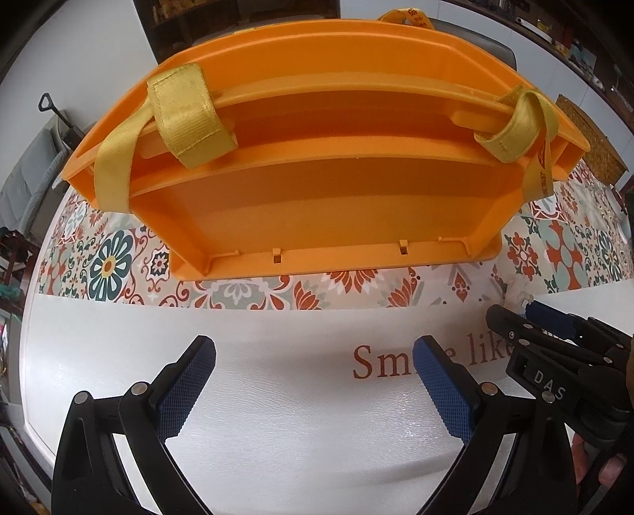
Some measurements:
> between the spot at pixel [207, 197] and the spot at pixel [203, 395] which is further from camera
The spot at pixel [203, 395].
> How far apart are the spot at pixel [203, 395] and the spot at pixel [116, 302] in real space, point to point? [millimetres]
Approx. 146 mm.
> Need depth of the spot at pixel [470, 253] from the camera. [millimetres]
Approx. 166 mm.
> How far away from the viewer does the spot at pixel [403, 166] sit? [millimetres]
Approx. 104 mm.
> What distance separates the spot at pixel [358, 167] from the camera? [millimetres]
Approx. 106 mm.
> How far into the scene is the spot at pixel [116, 302], counting from the camera? [millimetres]
Approx. 196 mm.
> the spot at pixel [245, 457] further than 110 mm from cam
Answer yes or no.
Yes.
